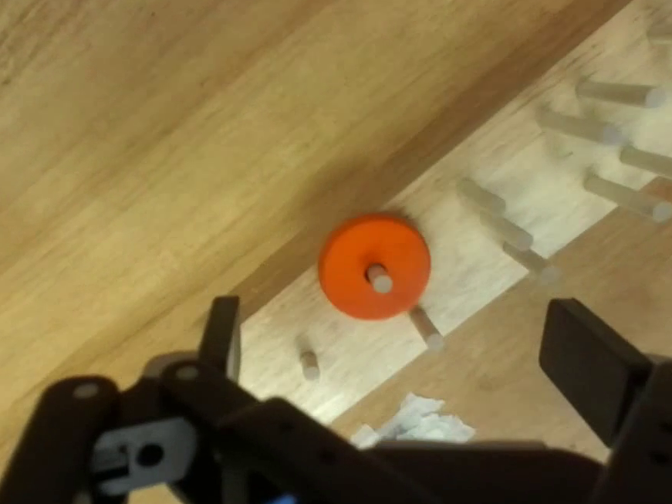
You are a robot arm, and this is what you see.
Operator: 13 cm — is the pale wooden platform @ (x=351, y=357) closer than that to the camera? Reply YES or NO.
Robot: NO
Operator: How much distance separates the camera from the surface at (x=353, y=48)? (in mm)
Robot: Its depth is about 184 mm.
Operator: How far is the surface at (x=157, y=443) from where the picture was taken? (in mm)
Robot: Depth: 110 mm.
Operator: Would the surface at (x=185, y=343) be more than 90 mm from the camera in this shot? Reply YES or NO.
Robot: YES
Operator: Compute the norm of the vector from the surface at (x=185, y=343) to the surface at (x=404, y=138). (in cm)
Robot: I get 11.0 cm.
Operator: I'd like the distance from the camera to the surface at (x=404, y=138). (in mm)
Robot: The surface at (x=404, y=138) sits about 196 mm away.
